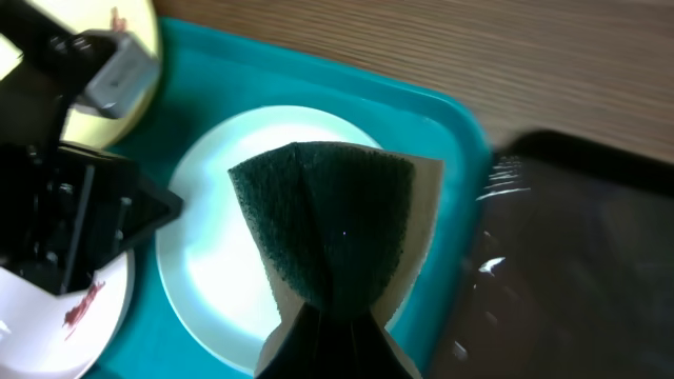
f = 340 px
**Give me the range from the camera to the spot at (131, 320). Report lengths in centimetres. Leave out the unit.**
27.4

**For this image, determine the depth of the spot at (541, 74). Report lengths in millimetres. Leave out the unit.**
237

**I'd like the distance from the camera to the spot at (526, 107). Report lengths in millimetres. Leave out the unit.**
236

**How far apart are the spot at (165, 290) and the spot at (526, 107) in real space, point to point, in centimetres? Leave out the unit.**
29.3

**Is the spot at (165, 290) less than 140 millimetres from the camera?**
No

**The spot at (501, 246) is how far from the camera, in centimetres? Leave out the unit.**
22.9

